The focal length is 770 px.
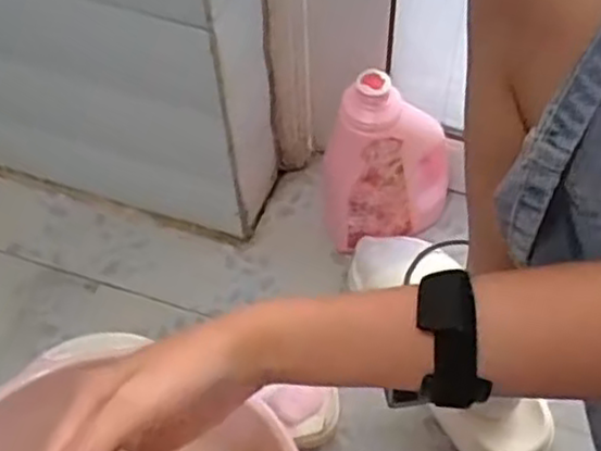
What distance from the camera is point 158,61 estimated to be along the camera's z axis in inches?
25.96

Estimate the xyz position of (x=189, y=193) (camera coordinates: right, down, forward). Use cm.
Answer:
(-11.3, -3.2, 81.1)

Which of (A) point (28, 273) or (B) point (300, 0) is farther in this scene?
(A) point (28, 273)

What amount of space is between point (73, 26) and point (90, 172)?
0.681ft

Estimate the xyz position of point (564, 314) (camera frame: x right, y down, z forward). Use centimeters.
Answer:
(12.6, 4.3, 35.5)

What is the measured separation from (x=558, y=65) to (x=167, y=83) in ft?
1.24

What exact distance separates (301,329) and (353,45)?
41.4 centimetres

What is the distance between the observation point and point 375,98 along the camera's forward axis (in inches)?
26.01

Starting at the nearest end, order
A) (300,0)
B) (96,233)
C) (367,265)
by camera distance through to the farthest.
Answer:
1. (300,0)
2. (367,265)
3. (96,233)

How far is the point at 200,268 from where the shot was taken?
0.82 m

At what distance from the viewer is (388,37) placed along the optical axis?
724mm

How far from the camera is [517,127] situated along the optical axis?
1.400ft

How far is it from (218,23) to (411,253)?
288mm

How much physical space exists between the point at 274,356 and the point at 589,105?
19.7 centimetres

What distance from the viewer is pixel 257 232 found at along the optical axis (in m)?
0.85

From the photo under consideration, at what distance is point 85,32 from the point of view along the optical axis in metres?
0.66

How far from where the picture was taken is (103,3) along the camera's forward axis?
2.051ft

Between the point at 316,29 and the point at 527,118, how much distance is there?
0.34 meters

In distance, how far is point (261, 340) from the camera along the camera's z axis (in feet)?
1.26

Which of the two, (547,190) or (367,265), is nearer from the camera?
(547,190)

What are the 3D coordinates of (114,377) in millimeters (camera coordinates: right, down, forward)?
(-91, 75, 384)

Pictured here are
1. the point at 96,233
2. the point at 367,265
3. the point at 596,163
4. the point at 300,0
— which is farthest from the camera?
the point at 96,233
